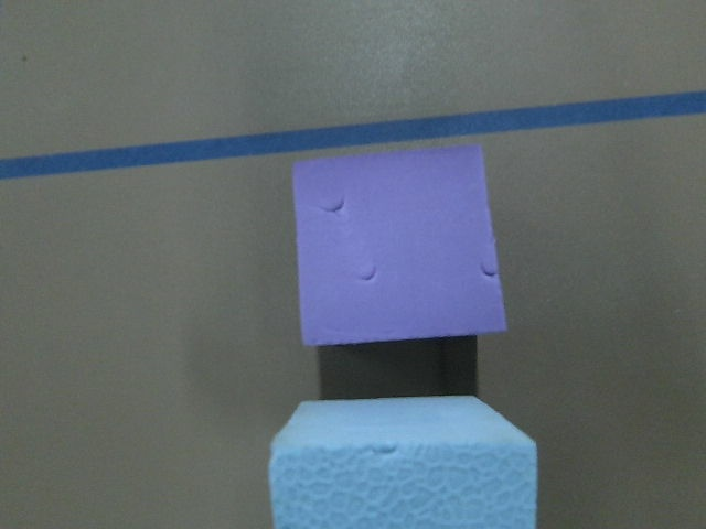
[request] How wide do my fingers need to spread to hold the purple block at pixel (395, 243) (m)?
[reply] 0.06
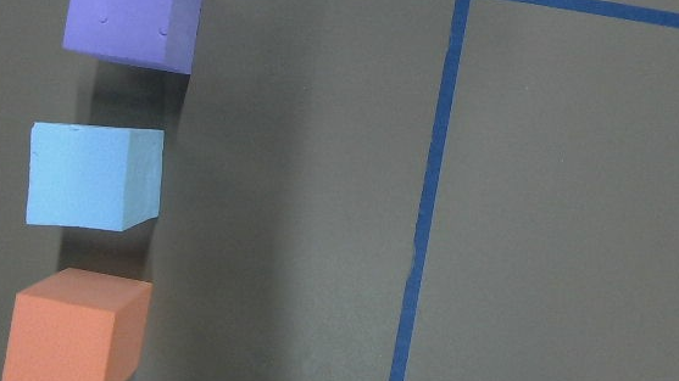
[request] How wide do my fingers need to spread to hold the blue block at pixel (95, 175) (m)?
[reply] 0.06
